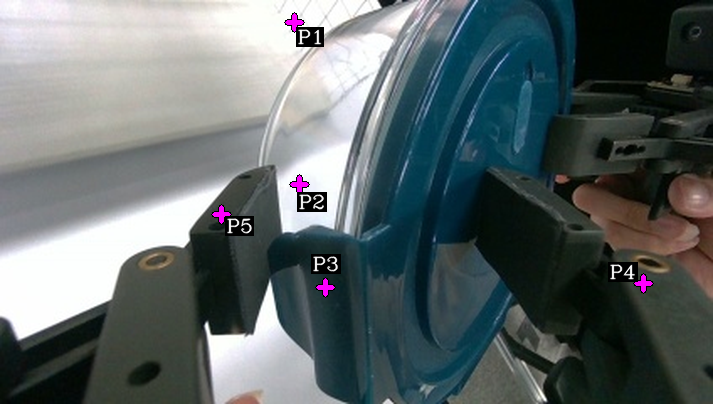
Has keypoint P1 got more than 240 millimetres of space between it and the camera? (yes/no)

Yes.

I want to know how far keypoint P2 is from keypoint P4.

They're about 94 millimetres apart.

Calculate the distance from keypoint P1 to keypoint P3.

It's about 401 millimetres.

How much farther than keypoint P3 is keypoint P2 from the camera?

Keypoint P2 is farther by 42 millimetres.

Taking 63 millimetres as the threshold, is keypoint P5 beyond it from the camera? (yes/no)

Yes.

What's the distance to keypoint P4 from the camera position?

64 millimetres, roughly.

